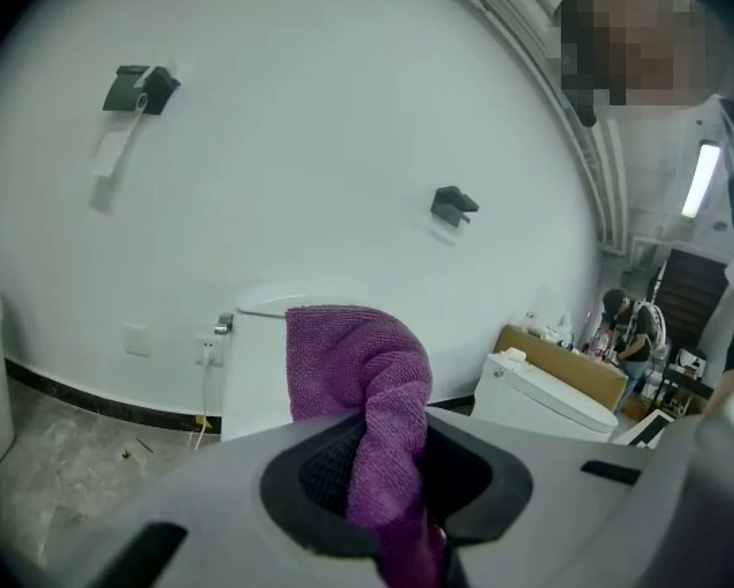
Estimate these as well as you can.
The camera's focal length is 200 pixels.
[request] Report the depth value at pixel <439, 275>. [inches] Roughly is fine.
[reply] 33
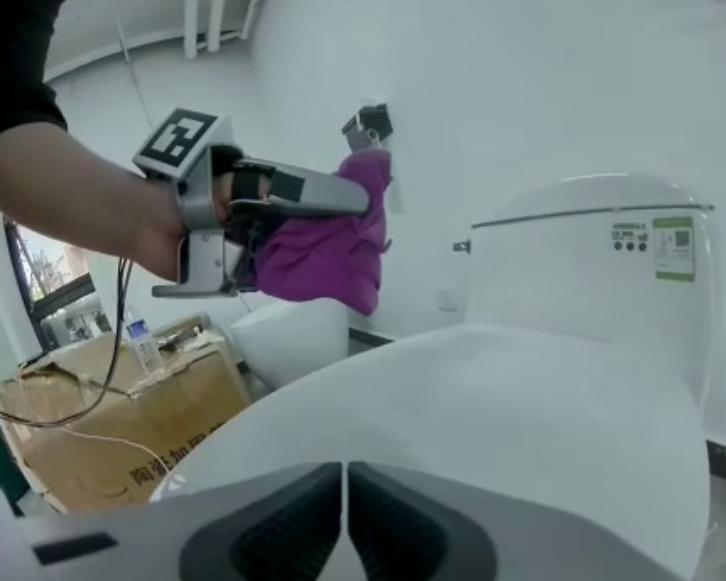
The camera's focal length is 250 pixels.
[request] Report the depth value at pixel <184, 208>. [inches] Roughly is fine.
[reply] 6
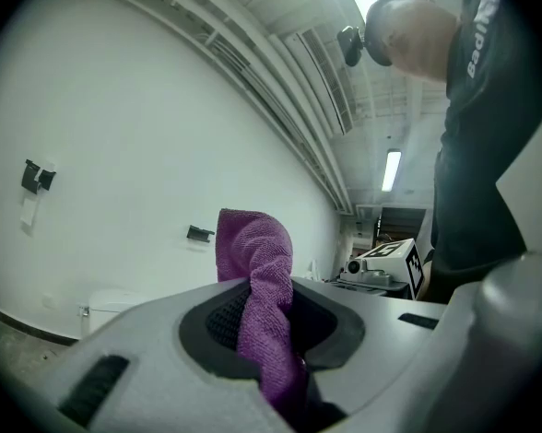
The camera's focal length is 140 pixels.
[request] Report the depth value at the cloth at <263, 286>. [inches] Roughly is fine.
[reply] 3
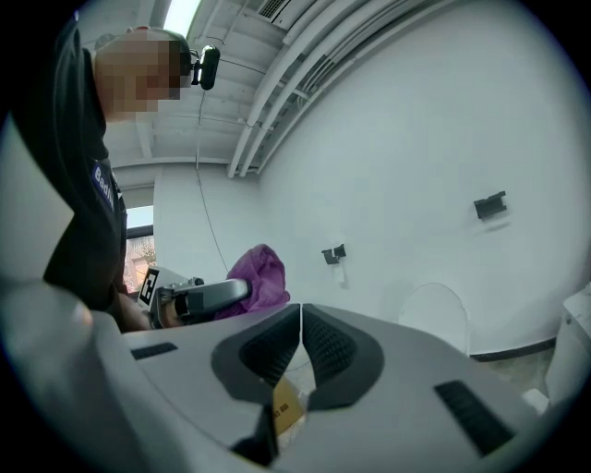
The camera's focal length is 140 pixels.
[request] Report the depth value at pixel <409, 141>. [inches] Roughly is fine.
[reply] 25
